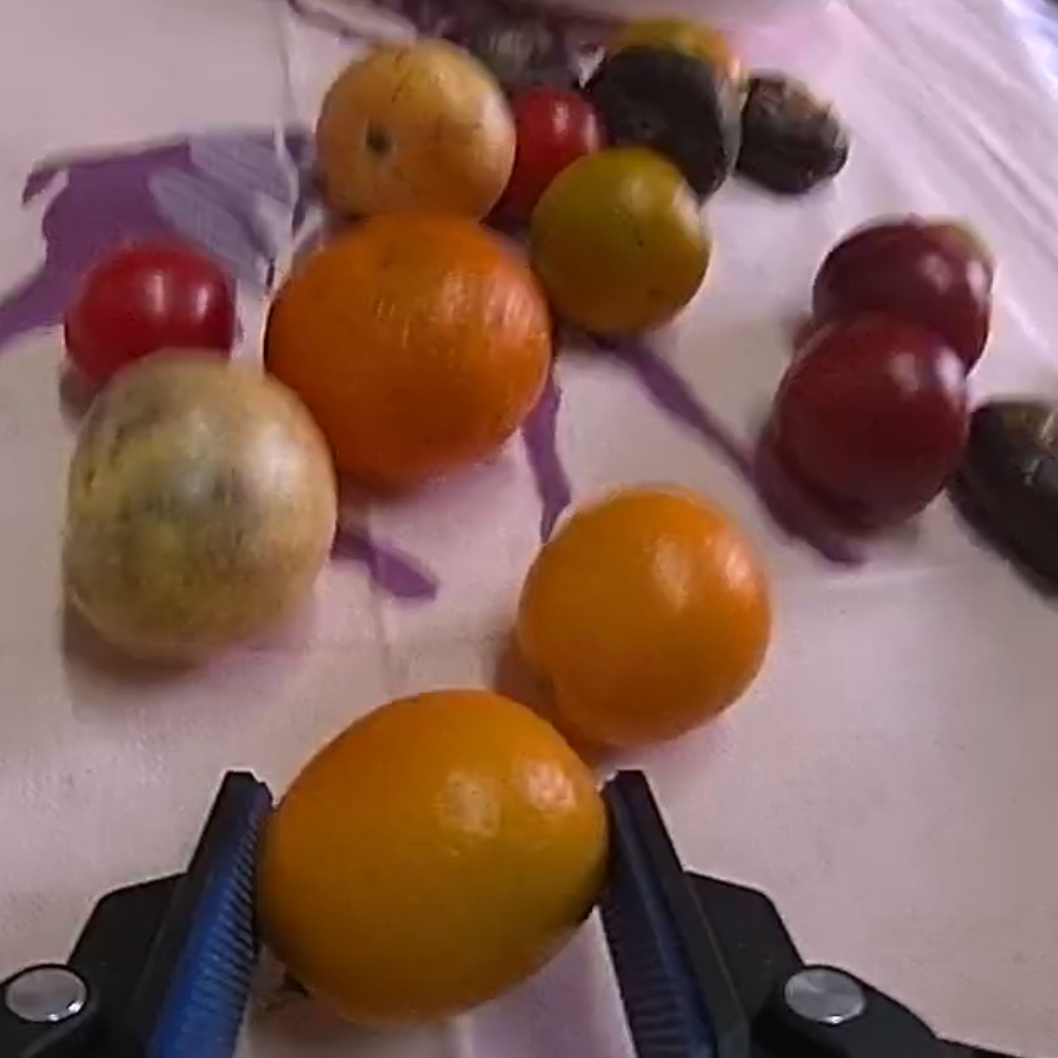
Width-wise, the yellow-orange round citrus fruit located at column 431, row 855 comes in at 4 centimeters.
